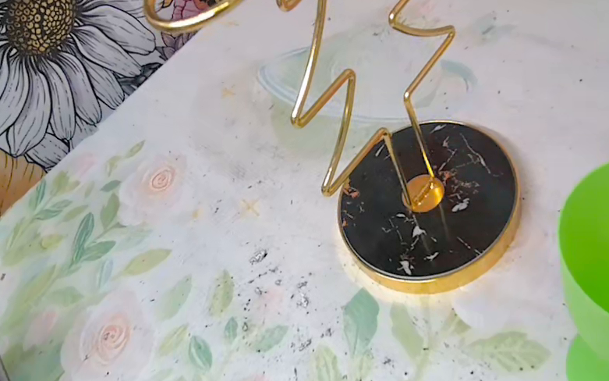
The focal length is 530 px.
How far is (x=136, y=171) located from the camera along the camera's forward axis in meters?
0.643

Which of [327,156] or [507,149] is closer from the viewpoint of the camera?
[507,149]

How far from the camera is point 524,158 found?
44.4cm

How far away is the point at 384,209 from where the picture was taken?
1.465 ft

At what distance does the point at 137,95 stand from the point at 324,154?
12.93 inches

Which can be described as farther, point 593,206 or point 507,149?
point 507,149

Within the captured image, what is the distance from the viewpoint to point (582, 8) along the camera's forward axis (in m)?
0.511

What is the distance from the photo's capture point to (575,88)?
0.463 metres

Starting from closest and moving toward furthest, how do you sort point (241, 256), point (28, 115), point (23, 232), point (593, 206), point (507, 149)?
point (593, 206), point (507, 149), point (241, 256), point (23, 232), point (28, 115)

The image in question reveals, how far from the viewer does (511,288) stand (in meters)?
0.387

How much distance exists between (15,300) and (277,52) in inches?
15.90

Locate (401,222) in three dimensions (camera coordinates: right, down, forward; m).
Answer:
(0.082, 0.025, 0.433)

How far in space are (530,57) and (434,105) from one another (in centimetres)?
10.3

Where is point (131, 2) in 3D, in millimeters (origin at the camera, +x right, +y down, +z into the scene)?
(-244, -248, 757)

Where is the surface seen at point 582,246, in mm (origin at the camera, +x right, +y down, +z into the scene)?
(135, 26, 246)

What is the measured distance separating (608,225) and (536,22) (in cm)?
34.0

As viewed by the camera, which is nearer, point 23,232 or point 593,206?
point 593,206

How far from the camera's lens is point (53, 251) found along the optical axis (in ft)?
2.037

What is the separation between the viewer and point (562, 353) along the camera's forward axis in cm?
34.9

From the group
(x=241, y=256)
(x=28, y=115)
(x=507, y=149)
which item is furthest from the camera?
(x=28, y=115)

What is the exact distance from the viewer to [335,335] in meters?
0.424

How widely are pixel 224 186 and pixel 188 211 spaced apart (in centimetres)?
4.6

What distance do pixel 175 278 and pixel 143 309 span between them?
0.130ft
